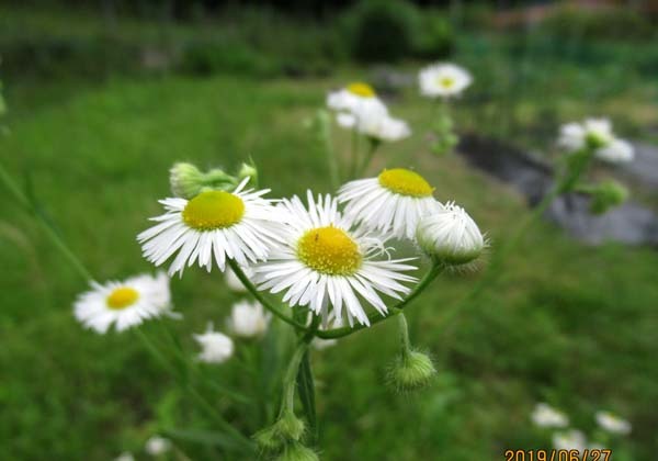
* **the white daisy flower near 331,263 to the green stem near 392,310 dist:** 1.0 cm
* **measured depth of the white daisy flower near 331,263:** 10.3 cm
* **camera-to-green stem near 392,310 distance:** 10.0 cm
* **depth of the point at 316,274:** 10.2 cm
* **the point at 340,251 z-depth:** 10.3 cm
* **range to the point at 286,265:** 10.2 cm
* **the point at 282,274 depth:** 10.1 cm
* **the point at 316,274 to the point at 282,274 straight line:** 0.4 cm
